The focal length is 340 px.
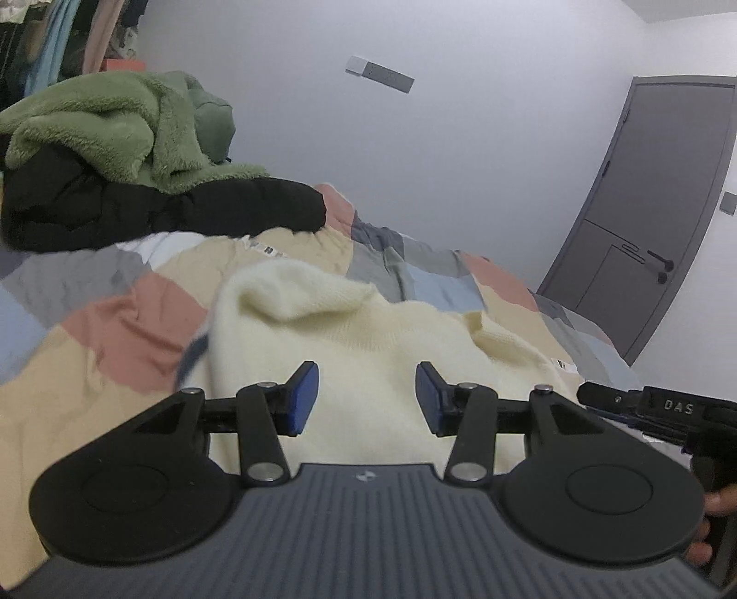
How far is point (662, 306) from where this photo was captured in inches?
44.95

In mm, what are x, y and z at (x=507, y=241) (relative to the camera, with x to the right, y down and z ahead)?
(857, -308, 2000)

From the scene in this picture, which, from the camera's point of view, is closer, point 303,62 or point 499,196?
point 303,62

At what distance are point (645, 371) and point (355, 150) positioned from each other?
1849 mm

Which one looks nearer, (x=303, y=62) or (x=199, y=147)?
(x=199, y=147)

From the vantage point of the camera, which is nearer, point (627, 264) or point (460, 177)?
point (627, 264)

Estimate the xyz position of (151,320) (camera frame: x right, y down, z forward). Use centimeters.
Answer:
(-22.9, 3.1, 31.2)

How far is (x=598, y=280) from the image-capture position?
1.609 meters

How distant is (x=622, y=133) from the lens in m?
1.575

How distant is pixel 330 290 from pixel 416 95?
67.29 inches

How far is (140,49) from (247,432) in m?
2.503

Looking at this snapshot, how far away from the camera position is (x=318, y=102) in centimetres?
165.7

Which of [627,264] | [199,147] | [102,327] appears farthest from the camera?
[627,264]

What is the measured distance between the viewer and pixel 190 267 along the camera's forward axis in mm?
425

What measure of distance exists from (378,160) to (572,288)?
136.3cm

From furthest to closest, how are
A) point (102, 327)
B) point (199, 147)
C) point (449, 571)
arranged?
point (199, 147)
point (102, 327)
point (449, 571)

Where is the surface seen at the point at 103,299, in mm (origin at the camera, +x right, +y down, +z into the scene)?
(-281, 8, 286)

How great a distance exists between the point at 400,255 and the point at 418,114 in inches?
49.56

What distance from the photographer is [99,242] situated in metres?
0.365

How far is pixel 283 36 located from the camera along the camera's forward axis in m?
1.476

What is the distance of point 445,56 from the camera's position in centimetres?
154.0

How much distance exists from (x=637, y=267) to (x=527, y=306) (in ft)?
3.615

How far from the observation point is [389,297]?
0.610m
